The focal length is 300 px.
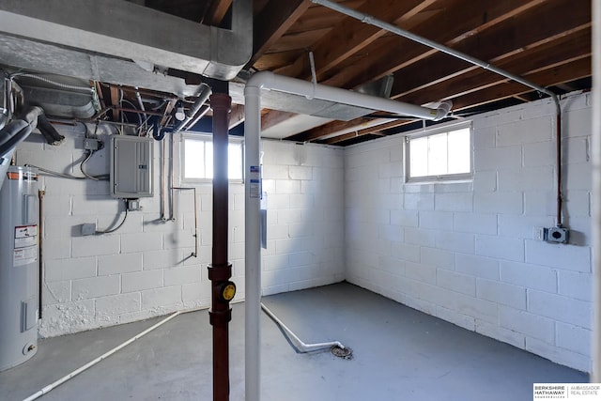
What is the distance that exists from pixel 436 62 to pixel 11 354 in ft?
12.6

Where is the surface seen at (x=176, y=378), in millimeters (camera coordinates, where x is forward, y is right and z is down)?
(2158, -898, 1288)

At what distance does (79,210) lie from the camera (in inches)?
114

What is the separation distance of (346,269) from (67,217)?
11.5 feet

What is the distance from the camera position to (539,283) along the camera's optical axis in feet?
8.13

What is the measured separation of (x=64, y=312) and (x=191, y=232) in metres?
1.34

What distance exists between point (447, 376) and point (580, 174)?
1.81 m

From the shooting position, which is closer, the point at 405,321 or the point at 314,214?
the point at 405,321

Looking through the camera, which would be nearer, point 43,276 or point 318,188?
point 43,276

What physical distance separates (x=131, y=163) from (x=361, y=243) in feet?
9.97

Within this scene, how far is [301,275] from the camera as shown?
4.21 metres

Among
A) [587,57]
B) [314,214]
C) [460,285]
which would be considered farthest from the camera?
[314,214]

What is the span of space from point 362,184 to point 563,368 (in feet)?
9.00

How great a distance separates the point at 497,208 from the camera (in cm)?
275

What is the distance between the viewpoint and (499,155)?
2.72m

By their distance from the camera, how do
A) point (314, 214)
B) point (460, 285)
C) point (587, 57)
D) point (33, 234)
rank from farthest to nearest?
point (314, 214), point (460, 285), point (33, 234), point (587, 57)

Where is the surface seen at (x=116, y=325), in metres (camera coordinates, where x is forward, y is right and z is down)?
(3.03, -1.86, 1.26)

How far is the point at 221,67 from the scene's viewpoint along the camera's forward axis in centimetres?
143

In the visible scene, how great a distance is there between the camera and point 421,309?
3432mm

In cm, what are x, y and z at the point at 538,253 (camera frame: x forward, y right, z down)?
(248, 198, 44)

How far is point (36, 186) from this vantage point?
2.56 metres

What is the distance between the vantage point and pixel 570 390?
198 centimetres
